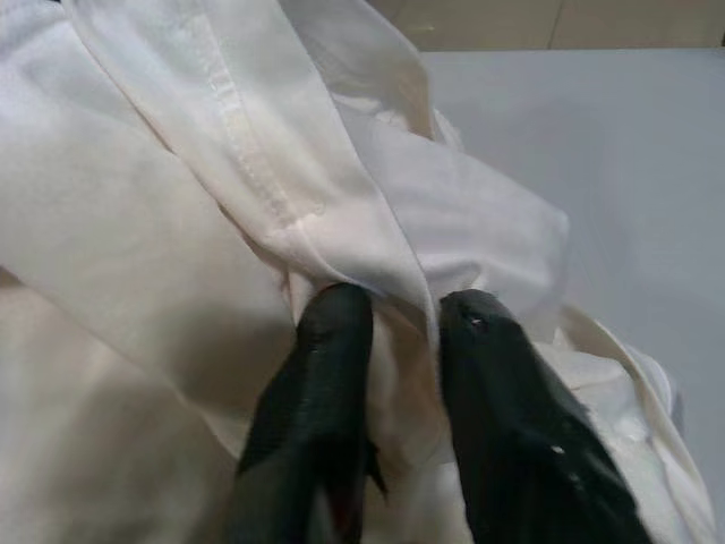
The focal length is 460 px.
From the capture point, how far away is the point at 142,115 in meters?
0.095

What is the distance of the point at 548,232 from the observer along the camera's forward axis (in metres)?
0.134

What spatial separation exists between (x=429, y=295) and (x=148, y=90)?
0.071 meters

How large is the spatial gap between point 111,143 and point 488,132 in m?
0.213

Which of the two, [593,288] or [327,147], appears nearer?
[327,147]

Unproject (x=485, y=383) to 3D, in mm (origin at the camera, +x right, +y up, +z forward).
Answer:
(18, -17, 69)

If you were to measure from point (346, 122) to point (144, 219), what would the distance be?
0.157 feet

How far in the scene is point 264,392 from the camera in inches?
2.74

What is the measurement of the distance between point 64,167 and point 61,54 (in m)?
0.027

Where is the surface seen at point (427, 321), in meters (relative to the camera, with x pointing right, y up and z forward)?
(0.013, -0.010, 0.091)

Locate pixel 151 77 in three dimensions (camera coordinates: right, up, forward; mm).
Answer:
(-44, 40, 95)

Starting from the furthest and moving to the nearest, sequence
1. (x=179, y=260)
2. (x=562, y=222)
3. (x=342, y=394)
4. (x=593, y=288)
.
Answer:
(x=593, y=288)
(x=562, y=222)
(x=179, y=260)
(x=342, y=394)

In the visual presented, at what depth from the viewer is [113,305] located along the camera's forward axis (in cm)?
8.5

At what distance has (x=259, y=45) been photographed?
94 mm

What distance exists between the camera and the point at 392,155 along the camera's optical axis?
0.355 feet

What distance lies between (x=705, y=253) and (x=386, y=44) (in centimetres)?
16.1

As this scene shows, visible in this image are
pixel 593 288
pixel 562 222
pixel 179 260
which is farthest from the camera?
pixel 593 288

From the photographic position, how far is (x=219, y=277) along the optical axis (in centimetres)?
9.1

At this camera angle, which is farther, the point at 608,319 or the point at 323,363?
the point at 608,319

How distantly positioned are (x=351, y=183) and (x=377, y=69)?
60 mm

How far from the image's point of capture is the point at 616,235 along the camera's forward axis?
0.679 feet

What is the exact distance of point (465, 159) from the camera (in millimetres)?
124

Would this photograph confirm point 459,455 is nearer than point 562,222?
Yes
